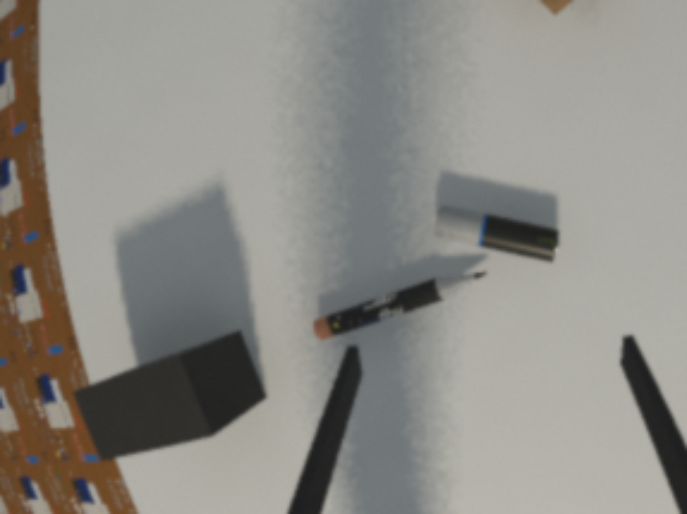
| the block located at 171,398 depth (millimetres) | 281 |
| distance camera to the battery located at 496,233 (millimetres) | 267 |
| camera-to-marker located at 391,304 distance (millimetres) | 293 |
